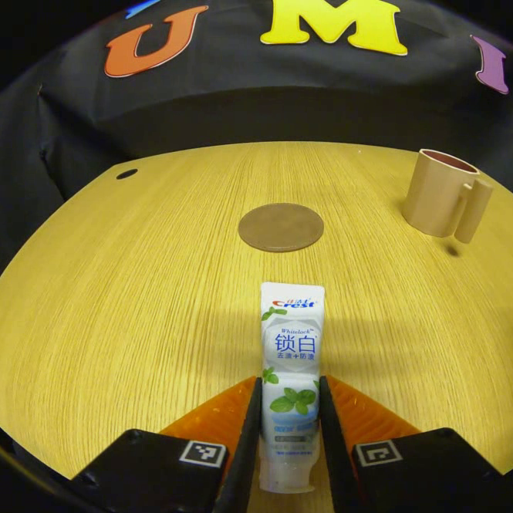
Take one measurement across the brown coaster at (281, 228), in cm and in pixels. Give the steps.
Actual size: about 8.9 cm
Opposite edges: (238, 227), (322, 227)
Size in the image = 322 - 238 = 84 px
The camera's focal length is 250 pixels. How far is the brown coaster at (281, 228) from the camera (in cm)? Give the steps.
Depth = focal length * actual size / size in the image = 250 * 8.9 / 84 = 26.5 cm
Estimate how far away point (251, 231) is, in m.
0.246
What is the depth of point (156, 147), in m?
0.473
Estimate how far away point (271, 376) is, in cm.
11.8
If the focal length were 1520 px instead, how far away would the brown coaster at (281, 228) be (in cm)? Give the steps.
Depth = focal length * actual size / size in the image = 1520 * 8.9 / 84 = 161.0 cm
